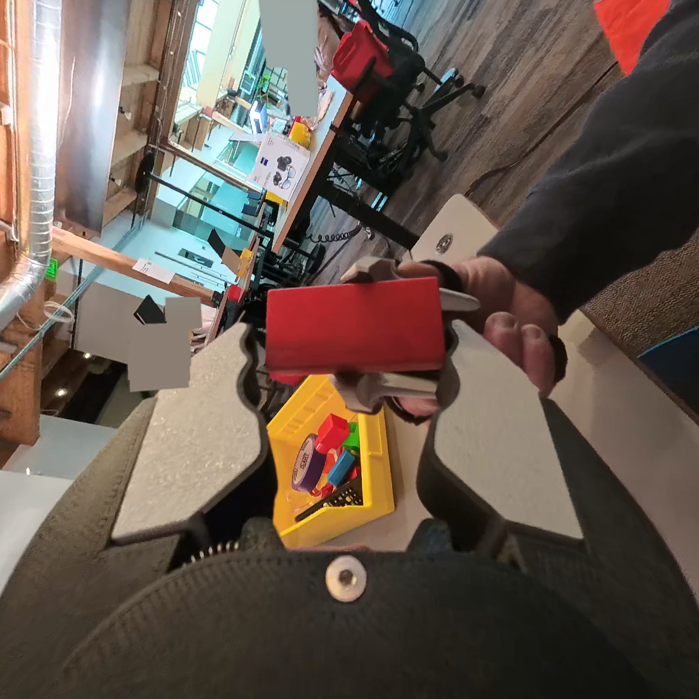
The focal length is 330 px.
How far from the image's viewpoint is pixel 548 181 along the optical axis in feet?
0.761

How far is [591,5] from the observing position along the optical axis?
1.386m

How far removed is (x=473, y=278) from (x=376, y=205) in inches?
109.12

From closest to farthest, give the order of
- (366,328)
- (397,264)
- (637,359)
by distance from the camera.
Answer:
1. (366,328)
2. (397,264)
3. (637,359)

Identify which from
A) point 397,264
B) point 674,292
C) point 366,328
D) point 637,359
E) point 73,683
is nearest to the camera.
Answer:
point 73,683

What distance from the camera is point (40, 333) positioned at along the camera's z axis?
4.607m

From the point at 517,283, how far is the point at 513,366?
0.160 m

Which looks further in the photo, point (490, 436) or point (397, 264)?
point (397, 264)

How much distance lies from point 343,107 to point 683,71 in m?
1.399

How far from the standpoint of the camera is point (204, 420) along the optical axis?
8.1 centimetres

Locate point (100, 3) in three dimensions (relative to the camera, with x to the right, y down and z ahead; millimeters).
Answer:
(-2106, -2924, 2792)

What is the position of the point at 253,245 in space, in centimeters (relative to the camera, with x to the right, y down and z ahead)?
(-115.1, -126.3, 399.6)

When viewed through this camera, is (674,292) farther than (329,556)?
Yes

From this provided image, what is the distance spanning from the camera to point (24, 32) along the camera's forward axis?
246.5cm

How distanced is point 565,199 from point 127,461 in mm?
271

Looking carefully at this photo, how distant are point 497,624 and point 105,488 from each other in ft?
0.235

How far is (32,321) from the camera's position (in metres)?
4.519

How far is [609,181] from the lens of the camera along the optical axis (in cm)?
20.5

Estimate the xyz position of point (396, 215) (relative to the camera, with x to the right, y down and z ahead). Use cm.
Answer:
(34.2, -97.8, 241.2)

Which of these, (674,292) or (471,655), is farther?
(674,292)

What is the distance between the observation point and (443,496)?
69 mm

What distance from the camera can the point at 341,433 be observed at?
19.19 inches

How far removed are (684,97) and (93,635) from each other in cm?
32.4
